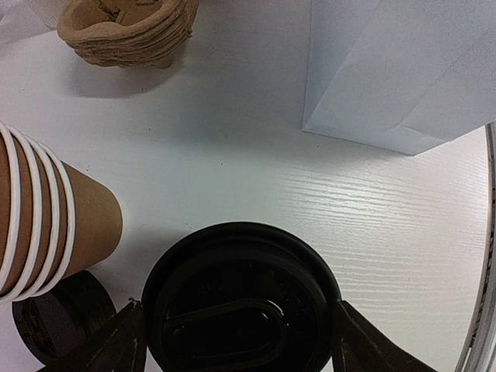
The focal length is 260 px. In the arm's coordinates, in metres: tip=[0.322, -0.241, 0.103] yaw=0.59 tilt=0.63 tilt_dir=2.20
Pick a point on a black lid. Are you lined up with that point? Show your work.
Black lid: at (240, 297)
Where the gripper would land if lowered vertically: (239, 317)
Offset right in the image ≈ 0.000 m
Offset up in the image ≈ 0.009 m
Image right, in the arm's axes = (cos(yaw), sin(yaw)) = (cos(0.59), sin(0.59)) = (0.831, 0.556)
Image up, in the arm's axes = (-sin(yaw), cos(yaw)) = (-0.556, 0.831)
Move = offset right × image right + offset up × image up = 0.000 × (0.831, 0.556) + 0.009 × (-0.556, 0.831) = (-0.005, 0.007) m
New position = tip + move = (0.322, -0.241) + (-0.005, 0.007) = (0.317, -0.234) m
Length of the move = √((-0.005)² + 0.007²) = 0.009 m
Lined up (within 0.02 m)? 0.009 < 0.02, so yes
